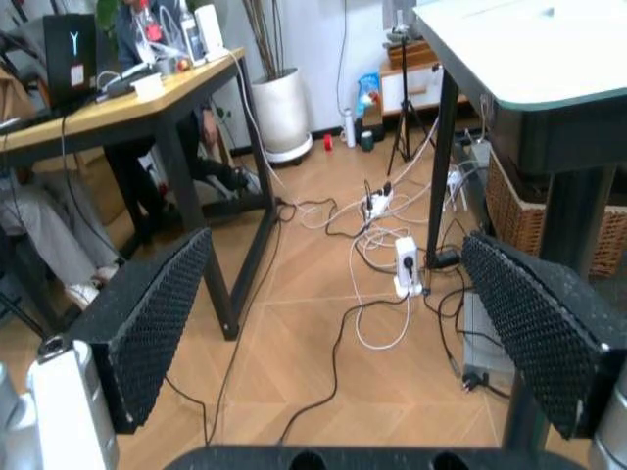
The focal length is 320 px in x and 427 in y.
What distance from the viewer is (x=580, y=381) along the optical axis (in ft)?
0.224

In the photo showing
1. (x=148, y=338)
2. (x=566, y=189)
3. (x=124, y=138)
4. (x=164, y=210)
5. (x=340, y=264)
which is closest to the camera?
(x=148, y=338)

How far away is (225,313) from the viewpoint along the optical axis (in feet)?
3.925

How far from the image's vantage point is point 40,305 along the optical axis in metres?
1.348

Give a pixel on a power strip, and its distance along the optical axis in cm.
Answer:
[407, 264], 117.2 cm

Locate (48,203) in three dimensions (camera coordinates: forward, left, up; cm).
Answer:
(133.4, 112.0, 10.5)

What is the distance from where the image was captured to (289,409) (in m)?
0.990

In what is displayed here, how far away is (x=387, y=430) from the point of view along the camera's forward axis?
884 millimetres

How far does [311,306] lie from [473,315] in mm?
592

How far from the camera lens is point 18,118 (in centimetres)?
122.8

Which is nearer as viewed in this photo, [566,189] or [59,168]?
[566,189]

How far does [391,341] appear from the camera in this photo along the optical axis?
1088mm

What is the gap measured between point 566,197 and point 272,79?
2.230 metres

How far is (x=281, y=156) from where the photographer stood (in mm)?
2301

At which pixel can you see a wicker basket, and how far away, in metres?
(519, 224), 0.939 metres

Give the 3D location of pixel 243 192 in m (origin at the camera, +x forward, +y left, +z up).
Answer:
(2.005, 0.433, 0.208)

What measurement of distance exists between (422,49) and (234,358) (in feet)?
5.889

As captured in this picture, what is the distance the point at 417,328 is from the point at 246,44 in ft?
7.003

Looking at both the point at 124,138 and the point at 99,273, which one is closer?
the point at 124,138
